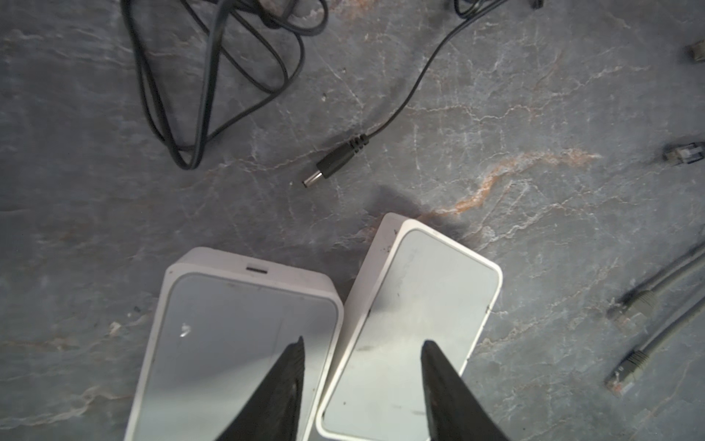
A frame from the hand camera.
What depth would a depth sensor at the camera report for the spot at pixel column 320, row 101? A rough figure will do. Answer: Its depth is about 5 inches.
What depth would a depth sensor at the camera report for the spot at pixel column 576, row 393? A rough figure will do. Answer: Its depth is about 8 inches.
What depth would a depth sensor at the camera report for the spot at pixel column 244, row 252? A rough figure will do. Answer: Its depth is about 5 inches.
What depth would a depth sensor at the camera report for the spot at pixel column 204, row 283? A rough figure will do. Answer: Its depth is about 4 inches.
